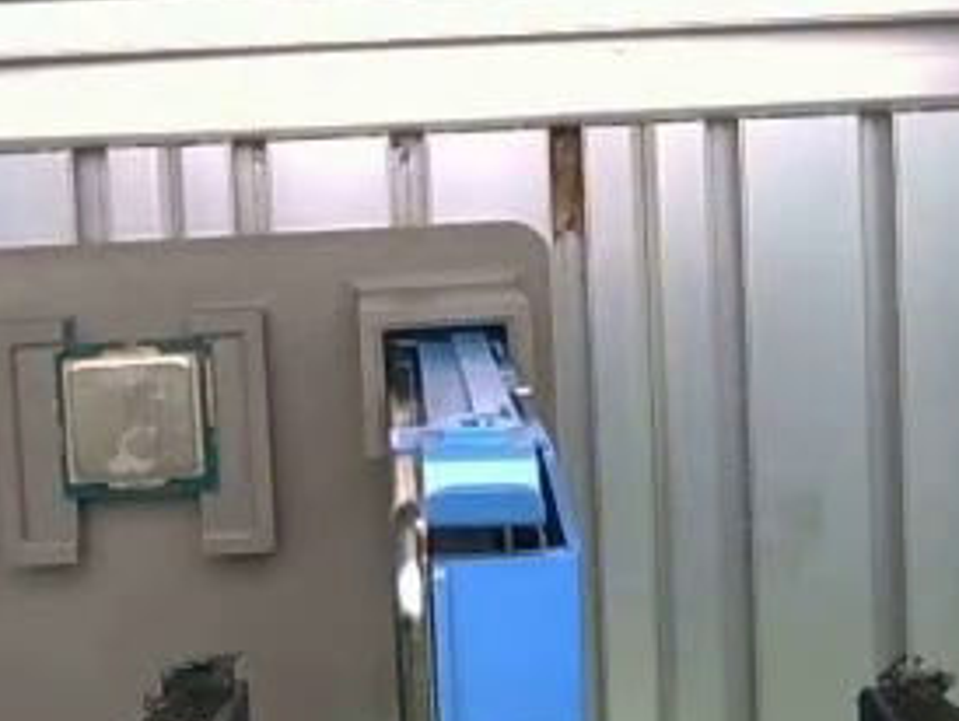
| depth of the processor chip (m) | 0.327 |
| the processor chip breadth (m) | 0.034 |
